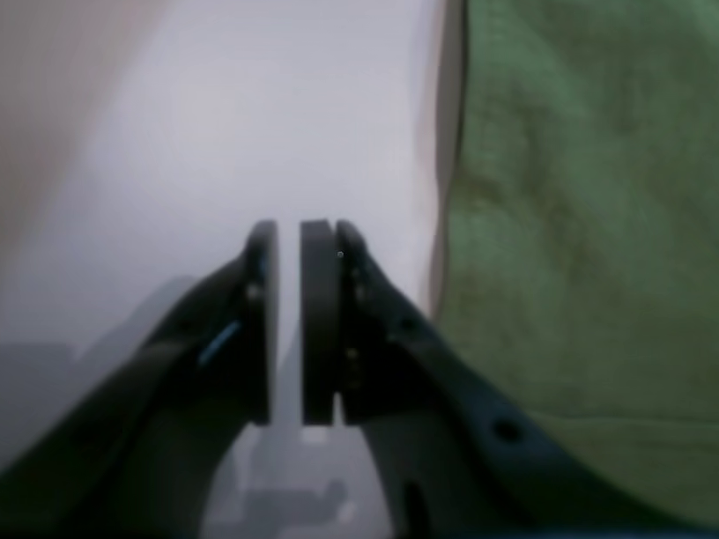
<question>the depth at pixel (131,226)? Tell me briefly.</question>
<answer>Pixel (131,226) sits about 17 centimetres away.</answer>
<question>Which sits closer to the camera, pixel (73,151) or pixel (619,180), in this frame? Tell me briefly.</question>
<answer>Should be pixel (73,151).</answer>
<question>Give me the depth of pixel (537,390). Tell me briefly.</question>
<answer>Approximately 19 centimetres.</answer>
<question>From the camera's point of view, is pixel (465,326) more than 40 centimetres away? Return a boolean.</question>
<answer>false</answer>
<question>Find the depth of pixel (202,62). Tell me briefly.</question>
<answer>About 17 centimetres from the camera.</answer>
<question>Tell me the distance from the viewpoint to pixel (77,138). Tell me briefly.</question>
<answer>Roughly 17 centimetres.</answer>
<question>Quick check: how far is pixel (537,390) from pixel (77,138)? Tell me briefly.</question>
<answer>Close to 20 centimetres.</answer>
